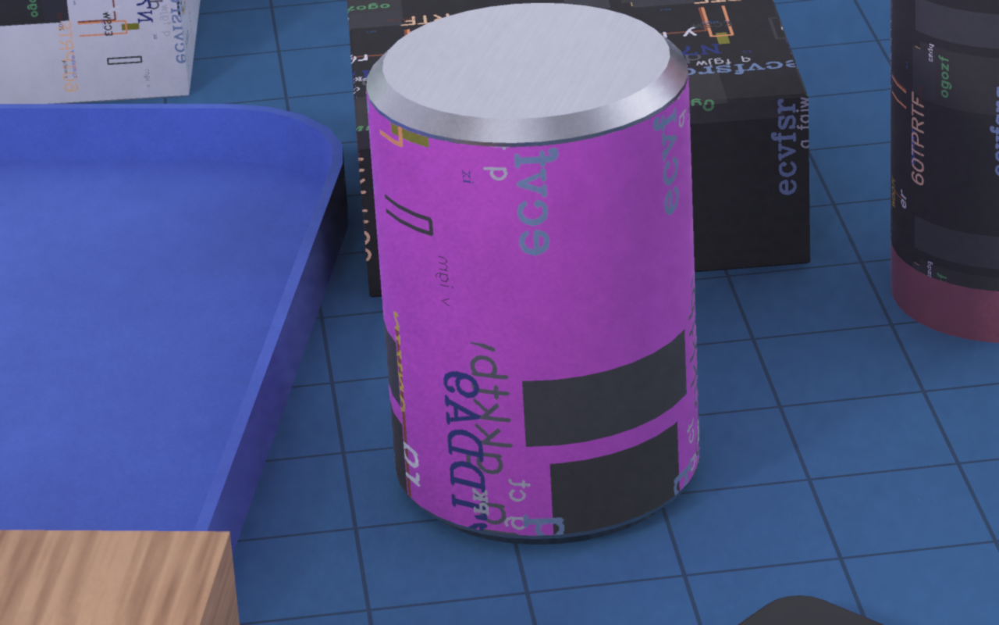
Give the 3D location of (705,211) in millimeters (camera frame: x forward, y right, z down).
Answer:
(919, 55, -27)

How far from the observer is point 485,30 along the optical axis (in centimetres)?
80.2

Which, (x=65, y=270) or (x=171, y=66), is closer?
(x=65, y=270)

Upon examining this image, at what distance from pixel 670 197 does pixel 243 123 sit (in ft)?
0.79

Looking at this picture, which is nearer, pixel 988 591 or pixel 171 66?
pixel 988 591

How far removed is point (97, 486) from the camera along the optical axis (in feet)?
2.75

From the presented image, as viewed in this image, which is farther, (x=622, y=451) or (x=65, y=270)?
(x=65, y=270)

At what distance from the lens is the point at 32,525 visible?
2.697ft

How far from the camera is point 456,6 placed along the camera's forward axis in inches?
38.22

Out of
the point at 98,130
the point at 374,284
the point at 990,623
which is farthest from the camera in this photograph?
the point at 98,130

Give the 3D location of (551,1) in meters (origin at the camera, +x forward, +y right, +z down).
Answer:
(0.971, 0.015, -0.088)

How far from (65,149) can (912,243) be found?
263 mm

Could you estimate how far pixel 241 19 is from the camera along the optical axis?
1.10m

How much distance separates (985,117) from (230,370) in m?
0.20

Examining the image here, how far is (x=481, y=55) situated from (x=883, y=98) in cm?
26.1

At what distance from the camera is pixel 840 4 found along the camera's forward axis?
3.567 ft

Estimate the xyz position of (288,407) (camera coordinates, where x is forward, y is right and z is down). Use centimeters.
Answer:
(87.3, -5.4, 2.4)

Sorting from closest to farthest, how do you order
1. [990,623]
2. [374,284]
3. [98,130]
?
[990,623] → [374,284] → [98,130]

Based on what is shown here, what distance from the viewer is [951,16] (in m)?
0.85

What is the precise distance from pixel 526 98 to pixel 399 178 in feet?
0.11

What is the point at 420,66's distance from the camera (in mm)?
785

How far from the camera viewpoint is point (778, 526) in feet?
2.65

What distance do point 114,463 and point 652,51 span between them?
0.17 meters
